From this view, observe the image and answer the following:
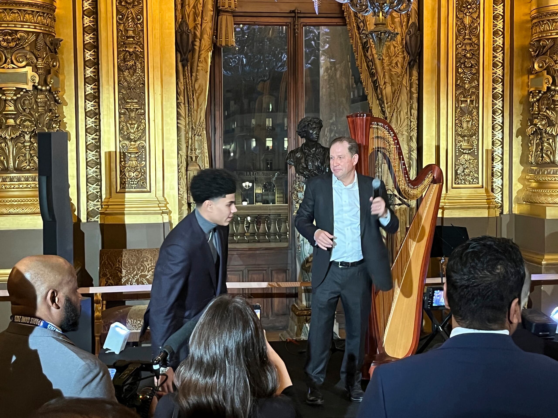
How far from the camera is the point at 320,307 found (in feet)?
12.6

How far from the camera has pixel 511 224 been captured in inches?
236

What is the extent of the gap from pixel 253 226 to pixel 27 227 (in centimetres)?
211

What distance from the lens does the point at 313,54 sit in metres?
6.11

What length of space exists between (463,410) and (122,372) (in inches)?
55.6

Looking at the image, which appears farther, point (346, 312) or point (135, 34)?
point (135, 34)

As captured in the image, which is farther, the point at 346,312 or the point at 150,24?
the point at 150,24

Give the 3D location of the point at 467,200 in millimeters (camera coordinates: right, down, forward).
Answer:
(1744, -77, 5793)

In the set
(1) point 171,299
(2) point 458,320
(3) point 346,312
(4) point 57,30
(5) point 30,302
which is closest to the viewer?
(2) point 458,320

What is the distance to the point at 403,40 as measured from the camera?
5785 mm

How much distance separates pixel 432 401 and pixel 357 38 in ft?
16.4

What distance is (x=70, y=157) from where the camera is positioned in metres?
5.41

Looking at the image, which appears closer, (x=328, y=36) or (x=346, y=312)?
(x=346, y=312)

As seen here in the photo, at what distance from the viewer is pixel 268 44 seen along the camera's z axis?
19.8 feet

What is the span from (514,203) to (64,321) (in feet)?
16.2

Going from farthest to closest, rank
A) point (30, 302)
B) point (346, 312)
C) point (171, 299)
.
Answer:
1. point (346, 312)
2. point (171, 299)
3. point (30, 302)

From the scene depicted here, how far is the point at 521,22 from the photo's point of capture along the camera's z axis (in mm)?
5836

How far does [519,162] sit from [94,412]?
580 centimetres

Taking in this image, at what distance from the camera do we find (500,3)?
5.84m

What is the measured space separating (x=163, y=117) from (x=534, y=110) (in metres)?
3.32

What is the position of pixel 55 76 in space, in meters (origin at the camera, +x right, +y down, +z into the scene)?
(-1.82, -1.08, 5.12)

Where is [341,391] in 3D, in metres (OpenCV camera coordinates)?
(0.41, 1.19, 4.09)

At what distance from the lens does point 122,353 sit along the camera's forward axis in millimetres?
3701
